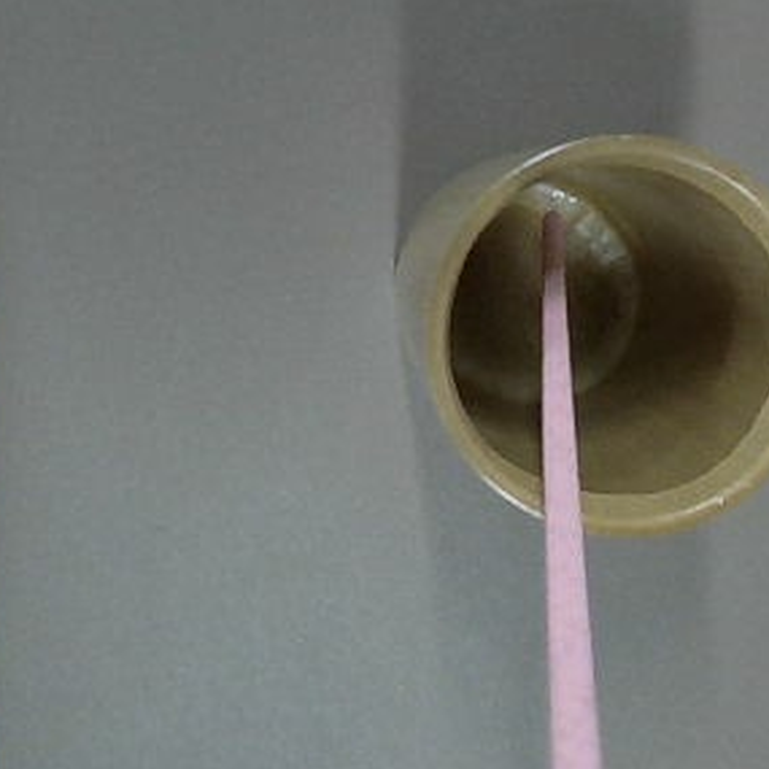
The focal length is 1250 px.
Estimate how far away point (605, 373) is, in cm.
36.5
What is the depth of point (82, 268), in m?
0.36
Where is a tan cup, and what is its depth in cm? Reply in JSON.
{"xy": [692, 276], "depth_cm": 31.9}
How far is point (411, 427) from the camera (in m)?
0.37
